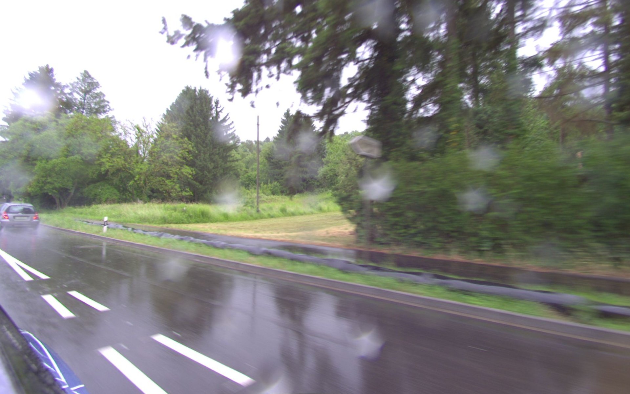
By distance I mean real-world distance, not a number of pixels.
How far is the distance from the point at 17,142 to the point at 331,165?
47035 mm

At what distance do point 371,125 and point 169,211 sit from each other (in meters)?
20.3

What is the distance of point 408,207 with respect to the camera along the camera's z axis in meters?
9.57

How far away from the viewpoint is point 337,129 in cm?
1373

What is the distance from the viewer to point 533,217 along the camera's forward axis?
7.59 metres

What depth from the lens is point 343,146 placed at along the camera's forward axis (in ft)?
202

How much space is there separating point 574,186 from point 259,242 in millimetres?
9507

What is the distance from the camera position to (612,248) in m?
6.79

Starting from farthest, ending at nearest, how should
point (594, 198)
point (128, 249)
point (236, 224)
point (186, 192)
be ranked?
point (186, 192), point (236, 224), point (128, 249), point (594, 198)

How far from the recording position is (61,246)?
447 inches

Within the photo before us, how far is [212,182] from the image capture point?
2200 inches

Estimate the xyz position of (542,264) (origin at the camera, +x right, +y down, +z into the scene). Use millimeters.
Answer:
(5274, 1508, 7430)

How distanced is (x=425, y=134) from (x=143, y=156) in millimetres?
41793

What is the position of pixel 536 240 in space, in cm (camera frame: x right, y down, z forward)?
(521, 100, 754)

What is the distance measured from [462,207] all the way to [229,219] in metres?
25.0

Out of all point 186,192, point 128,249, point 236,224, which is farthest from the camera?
point 186,192

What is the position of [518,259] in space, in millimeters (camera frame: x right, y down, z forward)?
(4925, 1474, 7751)

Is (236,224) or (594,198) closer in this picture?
(594,198)

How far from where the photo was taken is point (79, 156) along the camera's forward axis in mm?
41106

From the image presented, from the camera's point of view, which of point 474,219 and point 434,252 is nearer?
point 474,219

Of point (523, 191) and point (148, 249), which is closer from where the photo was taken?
point (523, 191)

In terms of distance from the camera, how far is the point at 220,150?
5564cm

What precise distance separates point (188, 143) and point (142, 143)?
11.2 meters
